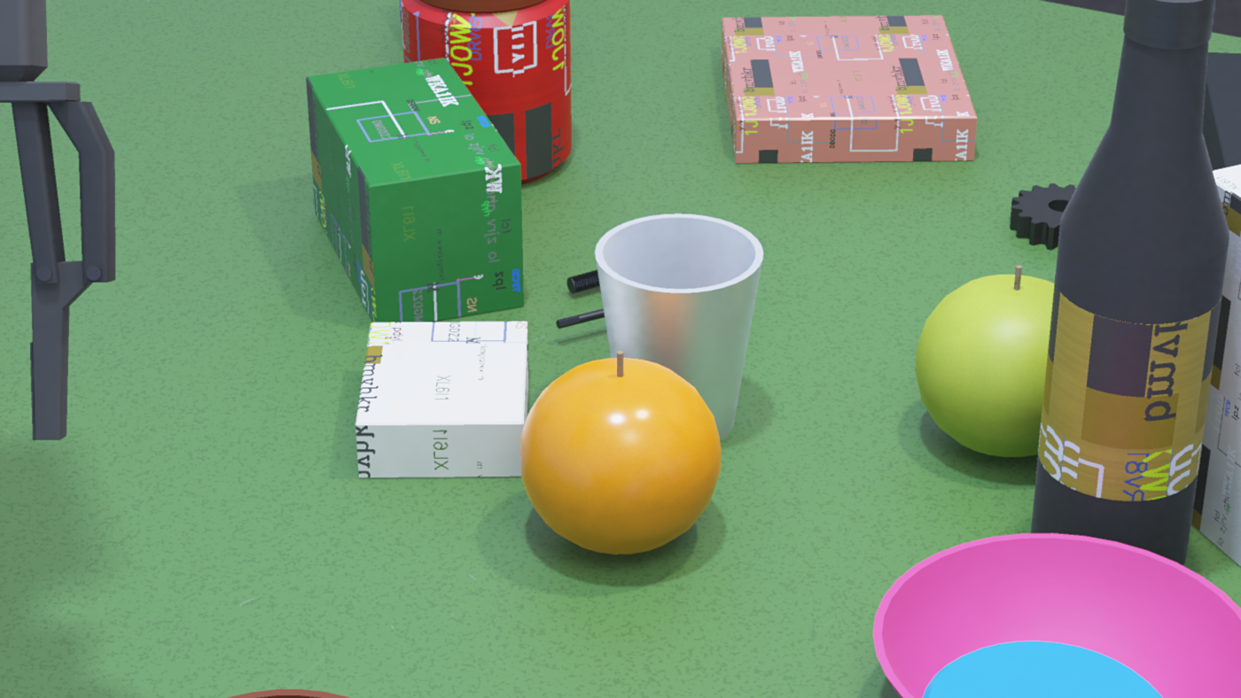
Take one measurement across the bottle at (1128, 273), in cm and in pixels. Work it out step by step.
Physical span ≈ 5.9 cm
Opposite edges: (1056, 264), (1222, 286)
Apparent span = √((1222 − 1056)² + (286 − 264)²) = 167 px
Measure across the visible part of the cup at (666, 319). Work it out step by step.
Physical span ≈ 5.9 cm
Opposite edges: (604, 309), (748, 334)
Apparent span = √((748 − 604)² + (334 − 309)²) = 146 px
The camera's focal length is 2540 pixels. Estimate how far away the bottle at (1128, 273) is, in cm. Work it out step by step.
Distance = focal length × physical span ÷ apparent span = 2540 × 5.9 ÷ 167 = 89.7 cm
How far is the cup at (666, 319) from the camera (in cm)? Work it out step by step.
Distance = focal length × physical span ÷ apparent span = 2540 × 5.9 ÷ 146 = 102.6 cm
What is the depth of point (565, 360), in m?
1.106
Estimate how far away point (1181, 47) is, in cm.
86.3
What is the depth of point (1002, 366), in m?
0.996
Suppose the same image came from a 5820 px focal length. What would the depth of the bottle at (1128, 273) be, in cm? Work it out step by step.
Distance = focal length × physical span ÷ apparent span = 5820 × 5.9 ÷ 167 = 205.6 cm
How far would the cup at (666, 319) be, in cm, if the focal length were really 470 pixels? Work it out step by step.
Distance = focal length × physical span ÷ apparent span = 470 × 5.9 ÷ 146 = 19.0 cm
